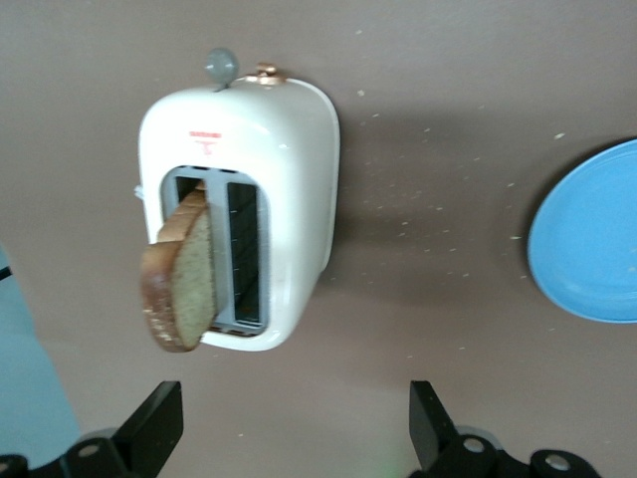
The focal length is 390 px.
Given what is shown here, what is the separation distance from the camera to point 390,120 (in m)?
0.39

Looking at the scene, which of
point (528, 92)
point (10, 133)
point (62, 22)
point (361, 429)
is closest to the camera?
point (528, 92)

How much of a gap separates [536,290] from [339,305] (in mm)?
232

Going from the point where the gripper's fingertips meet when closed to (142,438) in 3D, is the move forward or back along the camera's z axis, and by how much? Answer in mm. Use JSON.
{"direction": "back", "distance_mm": 46}

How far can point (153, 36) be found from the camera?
401 mm

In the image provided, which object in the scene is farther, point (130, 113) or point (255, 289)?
point (130, 113)

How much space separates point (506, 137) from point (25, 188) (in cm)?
60.1

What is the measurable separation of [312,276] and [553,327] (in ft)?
0.99

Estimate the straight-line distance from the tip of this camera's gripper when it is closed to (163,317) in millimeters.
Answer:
130

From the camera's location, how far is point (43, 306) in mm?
612

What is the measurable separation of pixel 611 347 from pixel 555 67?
0.33 meters

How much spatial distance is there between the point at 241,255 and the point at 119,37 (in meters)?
0.28

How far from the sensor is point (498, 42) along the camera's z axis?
345 mm

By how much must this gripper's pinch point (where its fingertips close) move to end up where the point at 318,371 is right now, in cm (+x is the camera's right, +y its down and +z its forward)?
(0.5, 12.4, 39.3)

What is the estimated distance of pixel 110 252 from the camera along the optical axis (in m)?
0.54

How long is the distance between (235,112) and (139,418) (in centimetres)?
20.0

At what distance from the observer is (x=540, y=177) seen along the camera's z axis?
386 millimetres

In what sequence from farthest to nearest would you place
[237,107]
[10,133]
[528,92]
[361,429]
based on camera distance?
[361,429]
[10,133]
[528,92]
[237,107]

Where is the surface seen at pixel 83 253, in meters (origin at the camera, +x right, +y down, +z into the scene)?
(-0.342, 0.014, 0.548)

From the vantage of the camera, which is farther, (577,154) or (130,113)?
(130,113)

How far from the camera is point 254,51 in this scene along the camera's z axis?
0.39 meters

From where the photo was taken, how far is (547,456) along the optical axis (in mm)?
98

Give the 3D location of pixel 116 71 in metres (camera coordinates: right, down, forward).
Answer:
(-0.227, -0.191, 0.424)

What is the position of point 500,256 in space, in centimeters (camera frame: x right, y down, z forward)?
(20.0, 1.4, 43.0)

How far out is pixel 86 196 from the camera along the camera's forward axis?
505 millimetres

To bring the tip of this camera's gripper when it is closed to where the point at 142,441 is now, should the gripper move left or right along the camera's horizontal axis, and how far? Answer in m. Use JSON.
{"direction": "left", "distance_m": 0.045}
